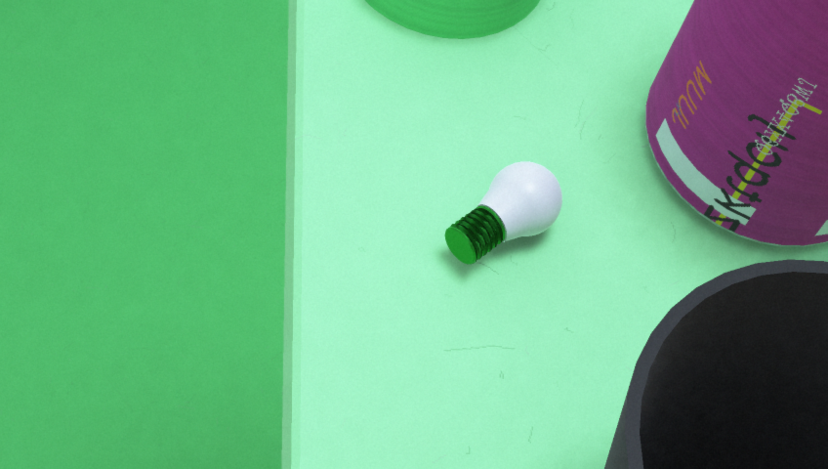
1. Checking: how far is the bulb located at (507, 211) from my camera right now? (in cm)
42.6
2. Is the surface at (80, 424) less than 100 cm out from the lens? (yes/no)
no
3. The surface at (763, 165) — depth? (in cm)
42.2
4. Compared with the surface at (268, 199), is the surface at (657, 304) farther from the camera? (yes/no)
no
5. Please compute the straight-line distance between the surface at (78, 444) and the bulb located at (507, 211). (in cm)
91.5
6. Is the surface at (634, 414) more remote from the camera than the surface at (65, 181)? (yes/no)
no
7. Is the surface at (78, 444) more than 300 cm from where the picture was taken? (yes/no)
no
